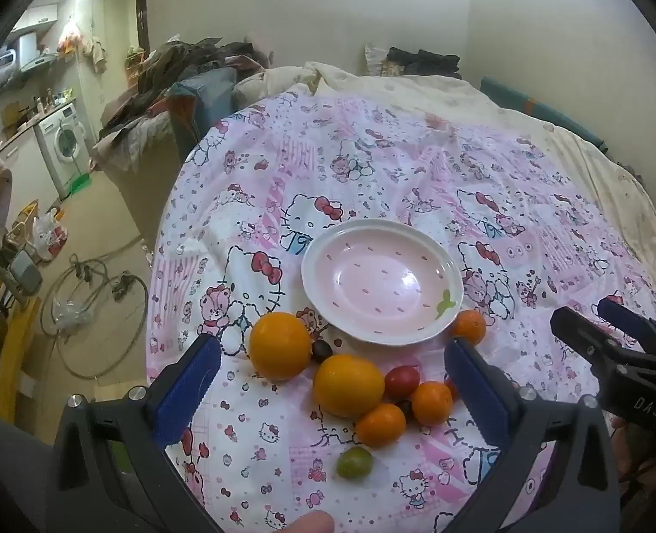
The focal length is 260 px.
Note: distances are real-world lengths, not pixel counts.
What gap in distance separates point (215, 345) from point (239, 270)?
20.2 centimetres

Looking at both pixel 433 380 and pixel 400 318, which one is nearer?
pixel 433 380

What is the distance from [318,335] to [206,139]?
399mm

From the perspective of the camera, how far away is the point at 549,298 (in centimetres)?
29.7

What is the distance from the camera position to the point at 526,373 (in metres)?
0.217

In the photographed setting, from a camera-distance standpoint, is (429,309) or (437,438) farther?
(429,309)

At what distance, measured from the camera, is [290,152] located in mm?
496

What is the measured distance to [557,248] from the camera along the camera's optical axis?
351mm

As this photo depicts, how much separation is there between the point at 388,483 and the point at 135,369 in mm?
860

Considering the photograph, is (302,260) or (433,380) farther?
(302,260)

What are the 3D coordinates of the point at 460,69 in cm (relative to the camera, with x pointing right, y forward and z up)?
(85.4, 118.9, 127.0)

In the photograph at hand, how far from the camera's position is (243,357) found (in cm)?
24.0

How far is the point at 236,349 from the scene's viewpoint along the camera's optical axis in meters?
0.242

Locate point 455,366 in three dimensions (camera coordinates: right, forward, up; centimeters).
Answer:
(5.1, 9.1, -4.0)

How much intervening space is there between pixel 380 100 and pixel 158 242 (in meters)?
0.835

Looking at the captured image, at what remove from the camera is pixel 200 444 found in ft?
0.564

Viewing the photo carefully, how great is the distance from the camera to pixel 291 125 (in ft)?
1.889

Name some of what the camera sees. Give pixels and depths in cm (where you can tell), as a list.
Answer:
- empty pink plate [382,282]: 32.9 cm
- green tomato [354,463]: 16.5 cm
- washing machine [64,144]
